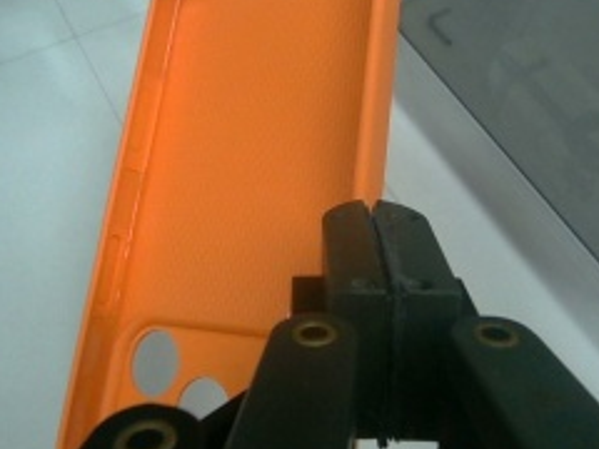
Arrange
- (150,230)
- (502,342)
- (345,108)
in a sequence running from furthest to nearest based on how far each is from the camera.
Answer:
(150,230)
(345,108)
(502,342)

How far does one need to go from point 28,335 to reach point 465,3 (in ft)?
0.75

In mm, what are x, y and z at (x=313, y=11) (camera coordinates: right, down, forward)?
(4, -53, 135)

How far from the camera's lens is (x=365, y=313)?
0.07 meters

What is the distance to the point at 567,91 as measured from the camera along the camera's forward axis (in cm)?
20.4

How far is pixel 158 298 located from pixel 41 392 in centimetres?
10.8

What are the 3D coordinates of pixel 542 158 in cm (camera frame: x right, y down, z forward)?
(10.8, -2.9, 23.5)

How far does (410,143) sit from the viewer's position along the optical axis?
0.26 meters

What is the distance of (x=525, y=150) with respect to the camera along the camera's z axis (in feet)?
0.81

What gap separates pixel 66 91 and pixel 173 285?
0.594ft

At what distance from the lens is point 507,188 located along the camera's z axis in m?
0.25

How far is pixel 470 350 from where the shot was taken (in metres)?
0.07

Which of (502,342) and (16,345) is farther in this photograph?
(16,345)

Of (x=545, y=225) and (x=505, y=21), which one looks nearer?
(x=505, y=21)

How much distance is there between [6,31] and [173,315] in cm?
23.4

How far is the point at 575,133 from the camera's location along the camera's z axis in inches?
8.28

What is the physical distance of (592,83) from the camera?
19.1cm

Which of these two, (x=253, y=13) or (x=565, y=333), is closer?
(x=253, y=13)

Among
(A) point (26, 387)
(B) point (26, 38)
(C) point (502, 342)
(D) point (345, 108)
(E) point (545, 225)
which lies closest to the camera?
(C) point (502, 342)

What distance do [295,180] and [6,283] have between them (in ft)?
0.54

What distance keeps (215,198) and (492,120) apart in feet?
0.58

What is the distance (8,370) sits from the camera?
0.697ft

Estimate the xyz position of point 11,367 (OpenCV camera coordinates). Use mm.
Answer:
(-111, 55, 213)
